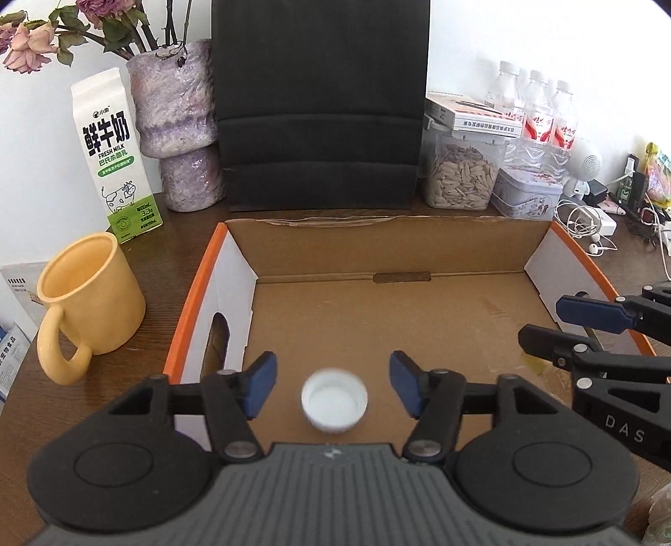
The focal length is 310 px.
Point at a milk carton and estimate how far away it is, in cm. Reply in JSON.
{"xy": [113, 156], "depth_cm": 29.2}
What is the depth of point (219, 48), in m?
0.270
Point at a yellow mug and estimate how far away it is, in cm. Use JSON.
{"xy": [90, 307], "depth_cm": 19.6}
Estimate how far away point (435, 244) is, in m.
0.277
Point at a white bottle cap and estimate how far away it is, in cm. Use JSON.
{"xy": [334, 399], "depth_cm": 19.1}
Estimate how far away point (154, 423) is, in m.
0.061
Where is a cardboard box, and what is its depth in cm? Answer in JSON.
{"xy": [402, 310], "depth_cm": 27.0}
